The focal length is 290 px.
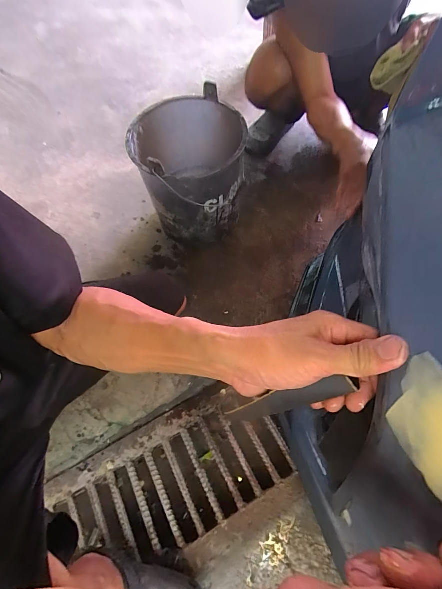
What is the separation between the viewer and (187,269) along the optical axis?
89.8 cm

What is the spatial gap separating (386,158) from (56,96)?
1.76 metres

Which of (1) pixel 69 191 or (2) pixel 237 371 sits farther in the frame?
(1) pixel 69 191

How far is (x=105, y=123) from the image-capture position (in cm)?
129.9

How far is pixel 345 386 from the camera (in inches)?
9.02

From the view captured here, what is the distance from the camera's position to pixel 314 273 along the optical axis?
697 mm

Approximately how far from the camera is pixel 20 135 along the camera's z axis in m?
1.33

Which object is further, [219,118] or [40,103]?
[40,103]

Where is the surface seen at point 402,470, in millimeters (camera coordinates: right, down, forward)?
(122, 118, 196)

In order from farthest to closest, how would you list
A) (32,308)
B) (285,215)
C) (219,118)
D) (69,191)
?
(69,191)
(285,215)
(219,118)
(32,308)

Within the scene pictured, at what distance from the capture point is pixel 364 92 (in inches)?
30.45

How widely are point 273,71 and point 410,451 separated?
34.52 inches

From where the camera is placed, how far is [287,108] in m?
0.93

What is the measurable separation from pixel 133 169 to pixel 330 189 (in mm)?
732

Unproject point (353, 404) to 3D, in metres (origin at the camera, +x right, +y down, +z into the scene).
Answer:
(0.106, 0.088, 0.234)

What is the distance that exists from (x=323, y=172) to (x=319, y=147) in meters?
0.15

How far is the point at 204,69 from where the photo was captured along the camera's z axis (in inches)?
59.38

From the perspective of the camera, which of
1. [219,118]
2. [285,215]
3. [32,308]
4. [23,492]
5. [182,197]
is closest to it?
[32,308]

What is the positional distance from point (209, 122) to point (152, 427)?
842 mm

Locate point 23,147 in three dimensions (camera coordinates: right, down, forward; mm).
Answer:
(-880, -657, 1301)

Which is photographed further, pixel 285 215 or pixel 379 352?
pixel 285 215

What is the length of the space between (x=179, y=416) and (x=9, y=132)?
1.51 m

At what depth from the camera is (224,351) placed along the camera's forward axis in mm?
241
